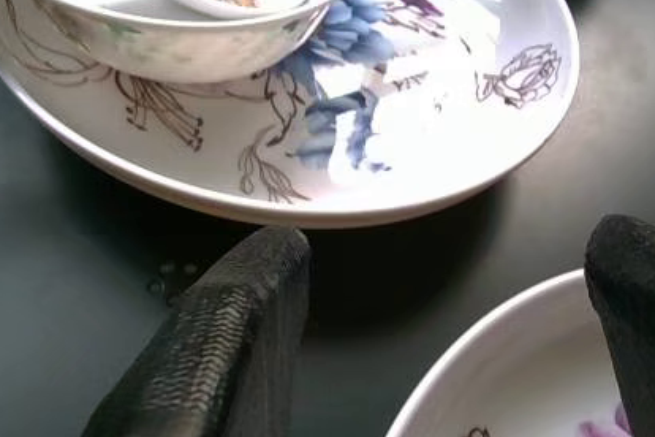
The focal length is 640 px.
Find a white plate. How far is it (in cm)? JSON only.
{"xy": [454, 86], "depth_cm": 25.7}
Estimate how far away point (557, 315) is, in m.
0.171
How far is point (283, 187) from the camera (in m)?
0.210
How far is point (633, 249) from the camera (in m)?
0.091
